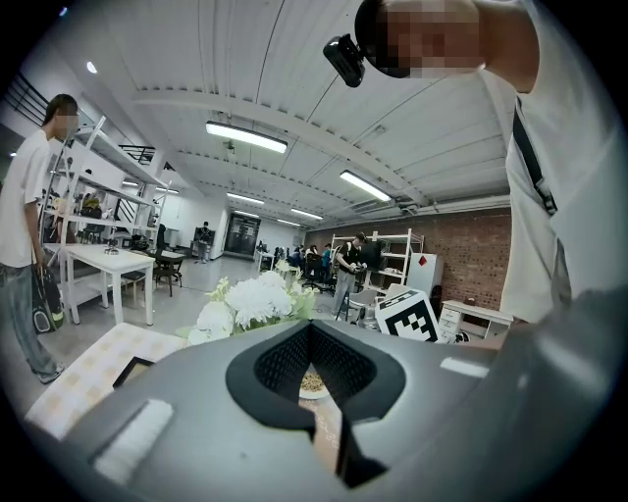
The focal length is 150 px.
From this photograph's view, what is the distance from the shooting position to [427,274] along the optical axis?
2.339m

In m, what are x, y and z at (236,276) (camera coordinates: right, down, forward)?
(-2.160, 0.868, 4.103)

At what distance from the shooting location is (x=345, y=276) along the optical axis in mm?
2903

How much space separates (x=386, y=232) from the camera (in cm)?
404.9

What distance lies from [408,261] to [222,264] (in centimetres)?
582.1

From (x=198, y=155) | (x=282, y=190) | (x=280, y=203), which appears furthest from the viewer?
(x=280, y=203)

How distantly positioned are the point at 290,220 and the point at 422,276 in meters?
4.324

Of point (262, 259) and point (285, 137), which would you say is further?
point (262, 259)

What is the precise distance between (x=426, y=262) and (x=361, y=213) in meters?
2.423

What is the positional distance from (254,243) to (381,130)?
500.9 centimetres

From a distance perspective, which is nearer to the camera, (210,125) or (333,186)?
(210,125)

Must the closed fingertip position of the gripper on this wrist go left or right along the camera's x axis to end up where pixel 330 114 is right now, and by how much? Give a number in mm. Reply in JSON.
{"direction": "right", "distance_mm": 256}

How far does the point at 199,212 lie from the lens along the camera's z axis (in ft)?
15.481

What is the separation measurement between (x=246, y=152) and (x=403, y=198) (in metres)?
3.795

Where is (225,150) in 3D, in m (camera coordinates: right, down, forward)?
(-1.827, -2.107, 2.614)

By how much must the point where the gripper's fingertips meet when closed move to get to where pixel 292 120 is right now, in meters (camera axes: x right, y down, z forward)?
(-0.239, -1.801, 1.542)

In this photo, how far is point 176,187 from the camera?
417.8 centimetres

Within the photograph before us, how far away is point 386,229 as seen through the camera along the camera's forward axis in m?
4.066

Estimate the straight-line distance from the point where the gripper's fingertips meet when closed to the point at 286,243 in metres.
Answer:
5.484

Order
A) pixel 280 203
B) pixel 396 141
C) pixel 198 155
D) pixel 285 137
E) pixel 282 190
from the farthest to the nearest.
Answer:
pixel 280 203 > pixel 282 190 > pixel 198 155 > pixel 285 137 > pixel 396 141

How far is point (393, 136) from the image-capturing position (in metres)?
1.652

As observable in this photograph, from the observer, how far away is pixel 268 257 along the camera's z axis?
5354 mm

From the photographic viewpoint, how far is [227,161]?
3.061 metres

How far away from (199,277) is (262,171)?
3.138 m

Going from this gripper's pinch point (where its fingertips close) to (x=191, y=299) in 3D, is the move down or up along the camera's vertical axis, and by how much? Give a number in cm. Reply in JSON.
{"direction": "down", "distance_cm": 85.3}

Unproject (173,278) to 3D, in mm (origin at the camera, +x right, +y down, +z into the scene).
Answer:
(-3041, 696, 2580)

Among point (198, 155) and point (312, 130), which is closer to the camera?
point (312, 130)
